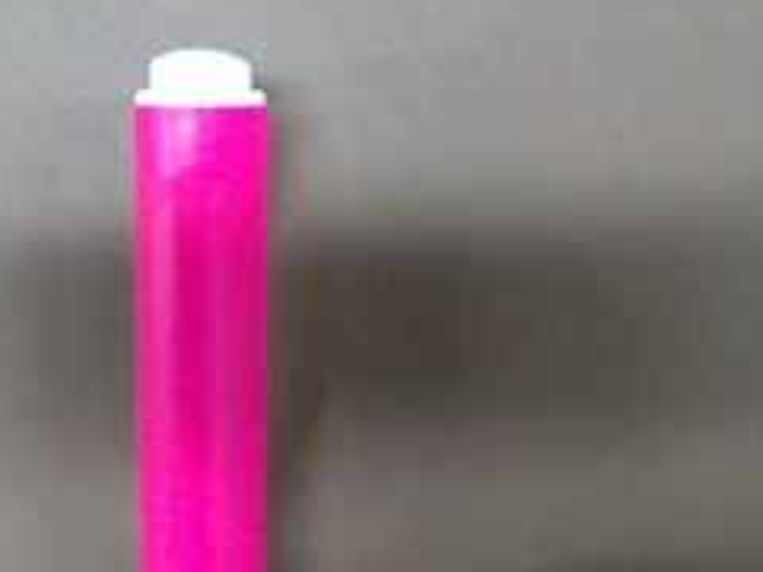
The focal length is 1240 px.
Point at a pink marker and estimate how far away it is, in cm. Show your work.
Location: (198, 112)
Opposite edges: (141, 514), (265, 514)
Size in the image = 265 - 141 = 124 px
Physical size ~ 1.4 cm
Distance = focal length * physical size / size in the image = 1240 * 1.4 / 124 = 14.0 cm
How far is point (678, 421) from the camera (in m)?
0.158
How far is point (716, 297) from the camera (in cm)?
15.6
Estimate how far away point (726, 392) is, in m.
0.157
